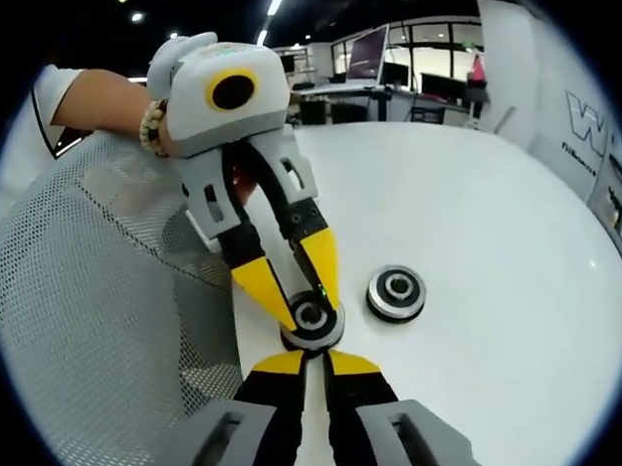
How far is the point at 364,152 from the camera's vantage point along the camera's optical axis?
361 mm

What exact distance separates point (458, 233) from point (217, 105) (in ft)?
0.794

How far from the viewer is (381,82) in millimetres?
508

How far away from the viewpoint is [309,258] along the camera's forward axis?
0.119 meters

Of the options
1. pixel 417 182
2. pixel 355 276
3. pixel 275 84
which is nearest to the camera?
pixel 275 84

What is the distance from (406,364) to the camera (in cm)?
10.8

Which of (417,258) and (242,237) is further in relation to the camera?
(417,258)

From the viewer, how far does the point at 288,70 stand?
2.560 m

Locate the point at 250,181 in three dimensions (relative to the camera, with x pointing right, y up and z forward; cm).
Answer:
(-4.7, 4.0, 15.5)

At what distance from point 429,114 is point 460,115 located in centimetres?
37.5

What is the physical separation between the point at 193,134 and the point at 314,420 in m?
0.174

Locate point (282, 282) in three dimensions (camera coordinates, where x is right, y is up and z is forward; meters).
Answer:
(-0.024, -0.041, 0.168)

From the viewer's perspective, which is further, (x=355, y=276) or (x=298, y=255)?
(x=355, y=276)

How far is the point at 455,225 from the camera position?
20.1 cm

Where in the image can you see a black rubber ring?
(335, 331)

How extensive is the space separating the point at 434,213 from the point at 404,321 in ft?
0.495

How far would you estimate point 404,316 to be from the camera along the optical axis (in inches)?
4.66

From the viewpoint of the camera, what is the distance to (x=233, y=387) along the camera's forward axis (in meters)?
0.107
